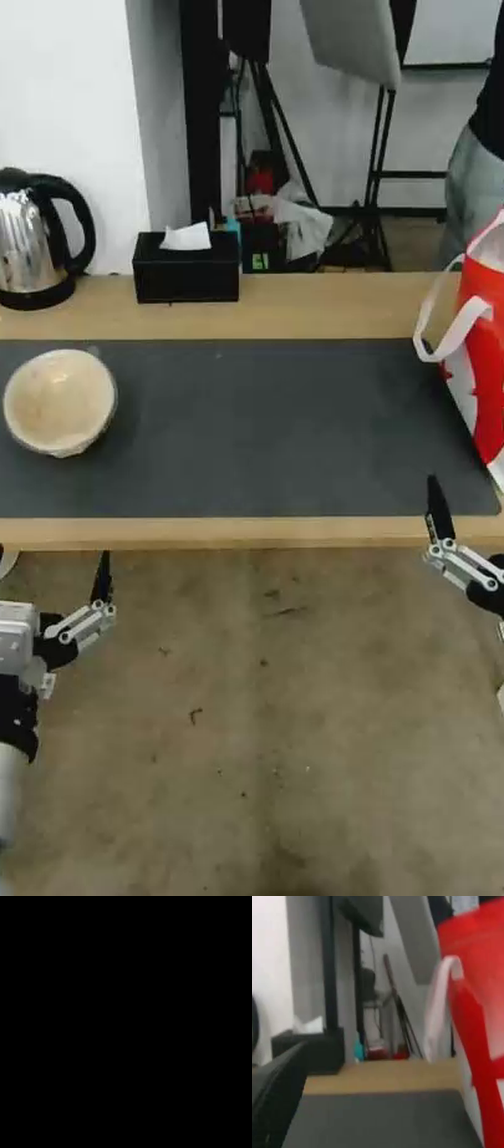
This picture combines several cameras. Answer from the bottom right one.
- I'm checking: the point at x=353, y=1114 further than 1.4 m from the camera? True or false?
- false
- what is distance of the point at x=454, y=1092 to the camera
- 0.641 m
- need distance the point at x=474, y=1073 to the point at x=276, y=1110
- 0.303 m
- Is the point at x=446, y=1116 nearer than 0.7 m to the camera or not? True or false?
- true
